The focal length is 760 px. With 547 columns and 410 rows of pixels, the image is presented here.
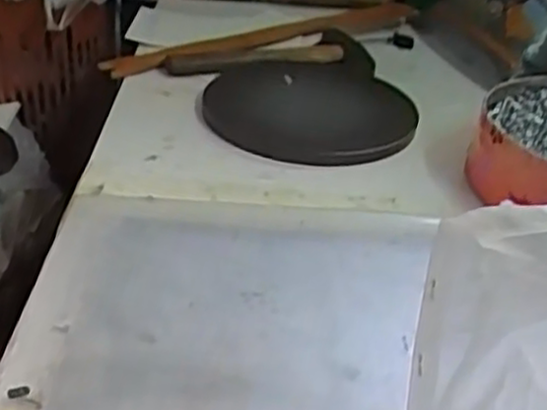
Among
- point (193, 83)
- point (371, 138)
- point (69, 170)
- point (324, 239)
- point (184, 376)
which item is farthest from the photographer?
point (69, 170)

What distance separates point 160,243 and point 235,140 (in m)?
0.146

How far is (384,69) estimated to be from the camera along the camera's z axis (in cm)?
72.2

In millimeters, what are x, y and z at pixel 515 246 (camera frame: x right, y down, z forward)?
(89, 15, 282)

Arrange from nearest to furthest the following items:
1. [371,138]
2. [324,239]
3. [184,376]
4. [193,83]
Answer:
[184,376]
[324,239]
[371,138]
[193,83]

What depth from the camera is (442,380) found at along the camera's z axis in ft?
1.109

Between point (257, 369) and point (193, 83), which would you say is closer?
point (257, 369)

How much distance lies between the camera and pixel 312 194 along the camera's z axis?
55.2cm

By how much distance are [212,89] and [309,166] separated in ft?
0.431

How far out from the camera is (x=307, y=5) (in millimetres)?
862

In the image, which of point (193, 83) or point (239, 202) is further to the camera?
point (193, 83)

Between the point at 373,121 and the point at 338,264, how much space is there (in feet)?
0.576

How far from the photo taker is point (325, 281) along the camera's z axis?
1.557 ft

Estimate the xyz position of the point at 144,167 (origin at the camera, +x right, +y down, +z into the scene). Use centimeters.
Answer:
(-9.8, -2.9, 57.4)

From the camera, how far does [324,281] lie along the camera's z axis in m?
0.475

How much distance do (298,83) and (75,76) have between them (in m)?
0.335

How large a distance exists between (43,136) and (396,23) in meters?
0.447

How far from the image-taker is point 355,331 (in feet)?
1.444

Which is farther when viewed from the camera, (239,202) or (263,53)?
(263,53)

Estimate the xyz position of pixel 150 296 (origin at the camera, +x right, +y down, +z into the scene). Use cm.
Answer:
(-7.3, 5.4, 45.1)

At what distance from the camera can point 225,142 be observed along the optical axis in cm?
61.0

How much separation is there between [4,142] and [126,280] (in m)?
0.406

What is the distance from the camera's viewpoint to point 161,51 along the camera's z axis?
714mm
